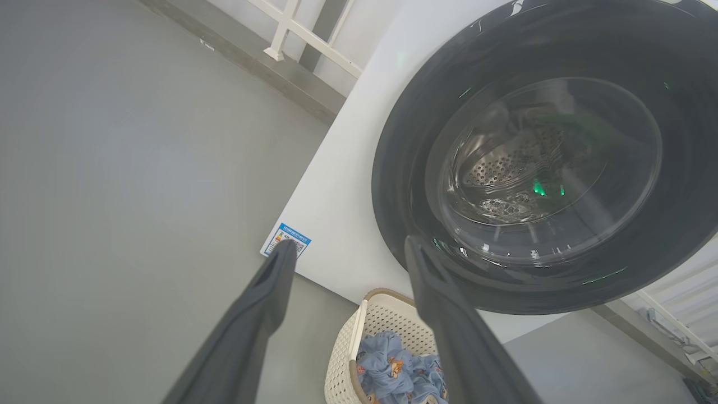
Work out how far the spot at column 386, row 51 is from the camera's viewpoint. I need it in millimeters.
around 332 millimeters

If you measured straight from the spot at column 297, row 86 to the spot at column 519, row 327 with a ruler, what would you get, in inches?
around 35.2 inches

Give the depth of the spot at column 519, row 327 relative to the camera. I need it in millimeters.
around 585 millimeters

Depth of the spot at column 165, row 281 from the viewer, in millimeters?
around 449 millimeters

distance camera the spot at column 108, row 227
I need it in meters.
around 0.450 meters

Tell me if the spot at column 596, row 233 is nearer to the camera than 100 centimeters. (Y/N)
Y

